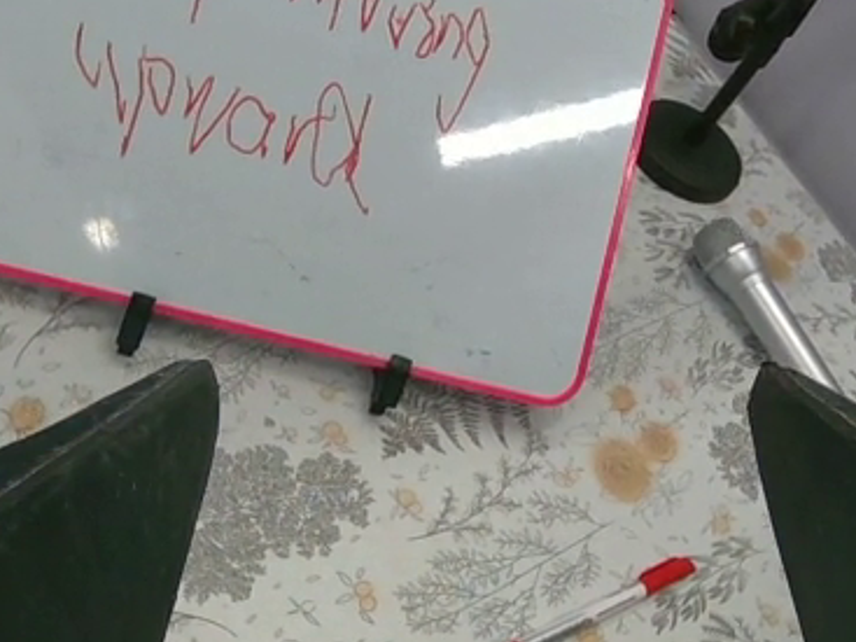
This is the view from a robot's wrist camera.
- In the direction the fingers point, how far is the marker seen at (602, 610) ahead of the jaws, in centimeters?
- 11.0 cm.
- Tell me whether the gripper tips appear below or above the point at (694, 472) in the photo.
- Above.
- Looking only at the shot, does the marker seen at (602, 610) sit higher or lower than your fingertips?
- Lower.
